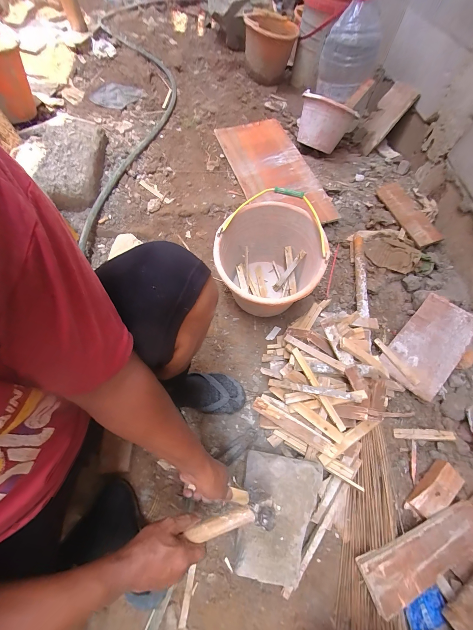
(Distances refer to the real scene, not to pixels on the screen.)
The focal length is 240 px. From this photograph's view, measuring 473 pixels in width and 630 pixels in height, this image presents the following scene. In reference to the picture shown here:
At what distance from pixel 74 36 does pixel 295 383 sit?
245.1 cm

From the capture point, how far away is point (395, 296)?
85.9 cm

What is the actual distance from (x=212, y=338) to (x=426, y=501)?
0.669 meters

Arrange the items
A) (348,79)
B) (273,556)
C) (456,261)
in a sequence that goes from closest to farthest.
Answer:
(273,556) < (456,261) < (348,79)

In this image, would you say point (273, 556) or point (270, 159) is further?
point (270, 159)

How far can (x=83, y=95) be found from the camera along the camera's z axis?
50.44 inches

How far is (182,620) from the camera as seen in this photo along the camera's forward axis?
515mm

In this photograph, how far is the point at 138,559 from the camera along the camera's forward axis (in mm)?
332

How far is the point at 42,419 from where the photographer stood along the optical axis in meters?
0.272

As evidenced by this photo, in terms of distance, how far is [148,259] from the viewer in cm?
30.7

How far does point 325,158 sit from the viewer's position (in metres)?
1.150

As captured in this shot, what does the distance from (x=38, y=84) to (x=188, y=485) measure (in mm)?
1962

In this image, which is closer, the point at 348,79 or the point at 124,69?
the point at 348,79

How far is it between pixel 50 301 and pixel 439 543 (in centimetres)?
84.7

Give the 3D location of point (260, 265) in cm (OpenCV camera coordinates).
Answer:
(8.6, -17.8, 88.0)

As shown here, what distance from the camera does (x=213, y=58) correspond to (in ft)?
5.391

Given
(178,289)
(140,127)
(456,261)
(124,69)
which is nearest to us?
(178,289)

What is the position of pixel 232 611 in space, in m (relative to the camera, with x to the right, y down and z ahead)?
(-0.009, 0.623, 0.515)

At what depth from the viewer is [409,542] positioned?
530mm

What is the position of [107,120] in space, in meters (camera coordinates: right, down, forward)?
(-0.622, -0.942, 1.183)

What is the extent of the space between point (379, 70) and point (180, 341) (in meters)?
1.717

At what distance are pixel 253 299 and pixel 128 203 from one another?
0.730 meters
